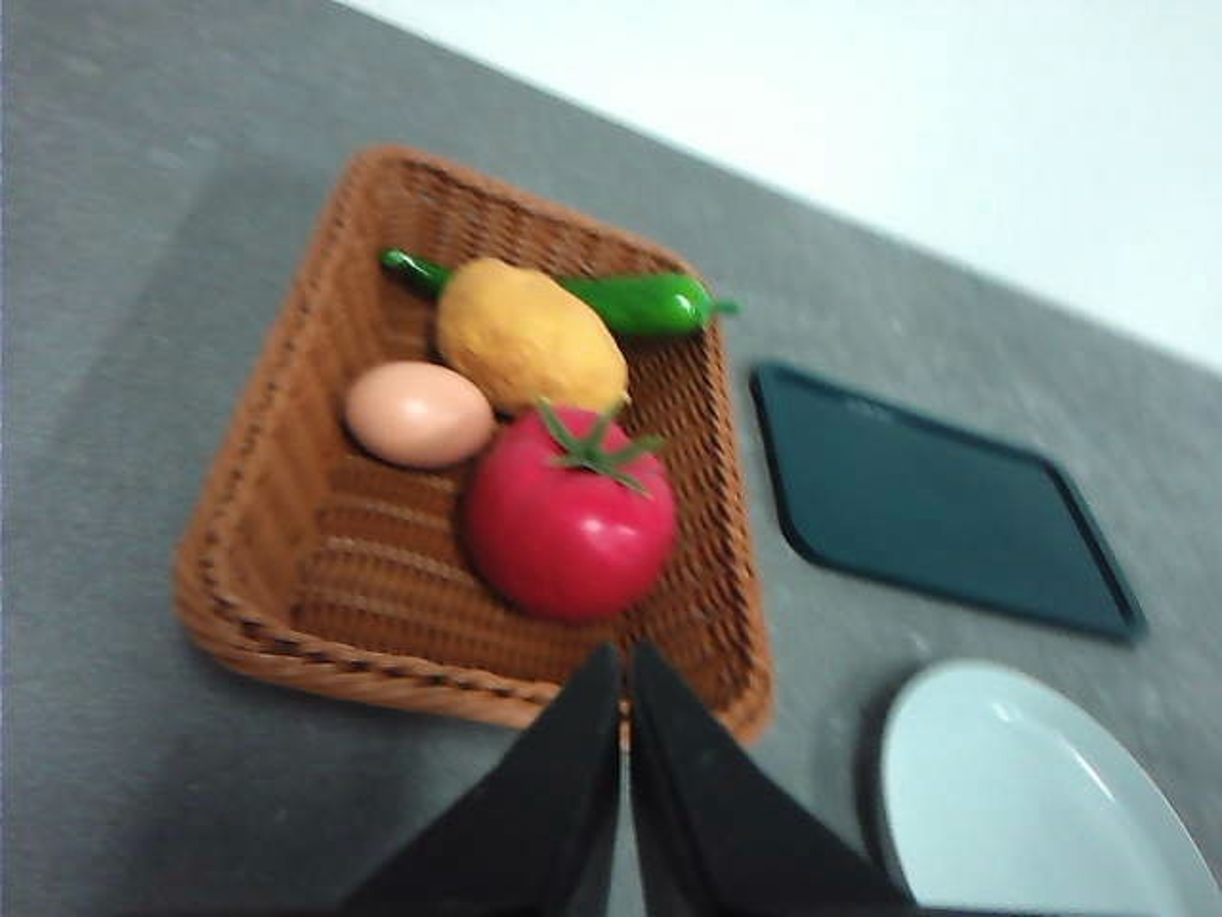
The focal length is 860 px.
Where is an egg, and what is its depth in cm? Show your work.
Pixel: (419, 411)
Opposite edges: (342, 415), (493, 415)
Size in the image = 493 − 342 = 151 px
Actual size ≈ 6.0 cm
Distance from the camera = focal length × actual size / size in the image = 860 × 6.0 / 151 = 34.2 cm
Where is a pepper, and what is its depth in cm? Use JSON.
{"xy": [640, 298], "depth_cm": 43.3}
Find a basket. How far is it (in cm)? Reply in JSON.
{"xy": [266, 575], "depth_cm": 28.7}
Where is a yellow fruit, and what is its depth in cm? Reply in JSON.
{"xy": [531, 339], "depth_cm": 37.4}
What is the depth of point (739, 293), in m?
0.61
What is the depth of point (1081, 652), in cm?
51.3
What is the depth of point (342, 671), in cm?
24.7
